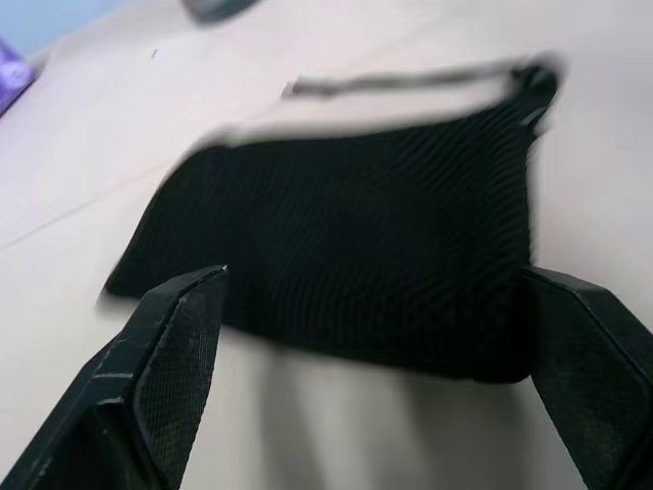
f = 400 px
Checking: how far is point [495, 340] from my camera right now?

about 85 millimeters

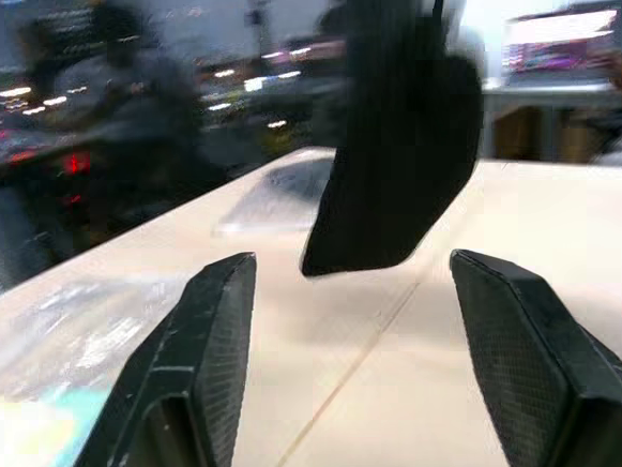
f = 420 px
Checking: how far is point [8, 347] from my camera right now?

about 348 millimeters

